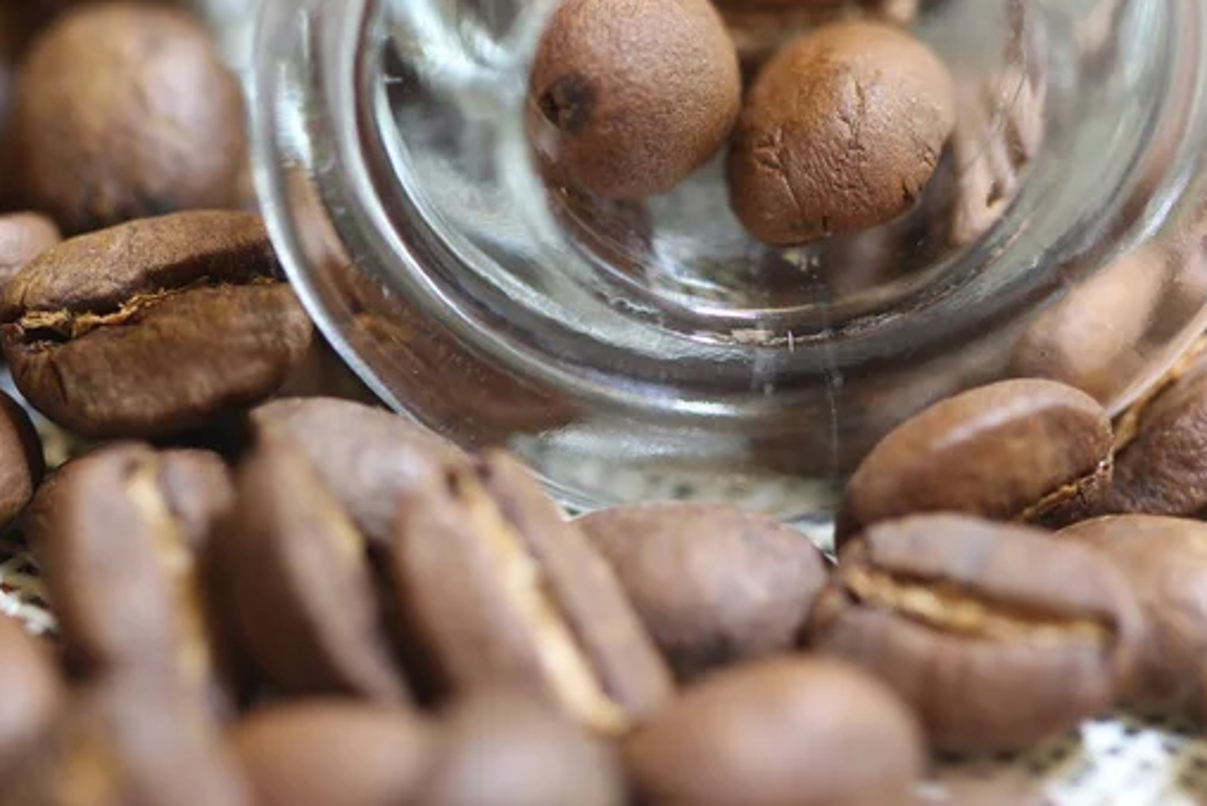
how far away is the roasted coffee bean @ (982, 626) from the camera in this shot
Approx. 8.6 centimetres
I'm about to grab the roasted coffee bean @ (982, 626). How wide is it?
Approx. 0.8 centimetres
